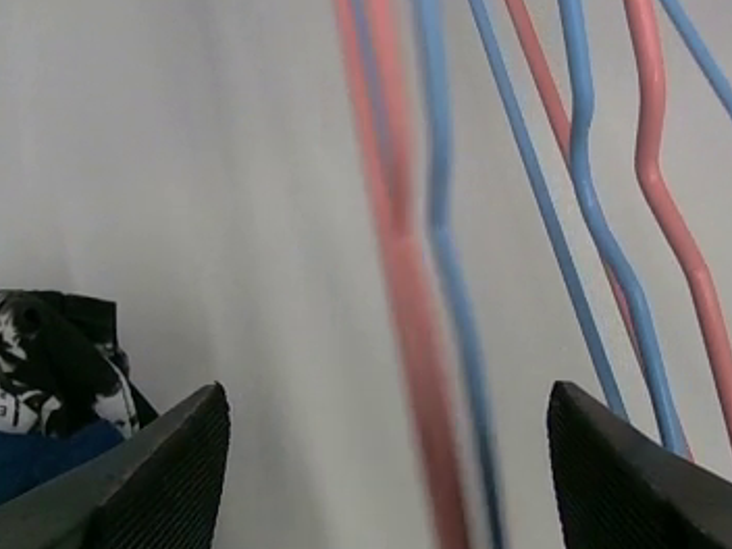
Operator: Give the depth of point (523,125) relative to the camera. Tell me briefly.
Robot: The range from the camera to point (523,125) is 0.511 m.
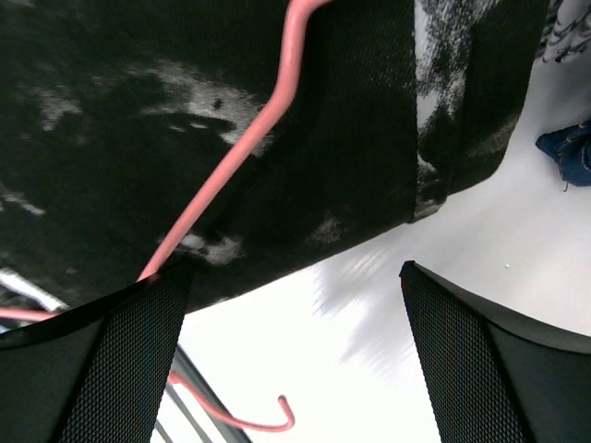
Operator: Give the depth of point (532,329) relative to the camera. Tell me briefly.
Robot: The range from the camera to point (532,329) is 0.079 m.
